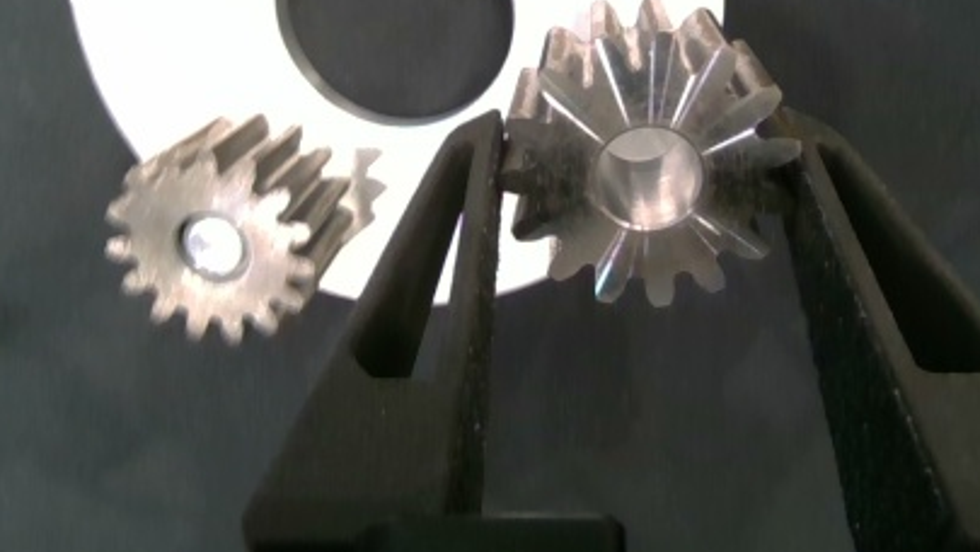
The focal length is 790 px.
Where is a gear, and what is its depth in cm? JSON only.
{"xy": [642, 161], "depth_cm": 10.9}
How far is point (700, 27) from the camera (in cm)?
11.2
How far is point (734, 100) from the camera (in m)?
0.11
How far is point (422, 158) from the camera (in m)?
0.17
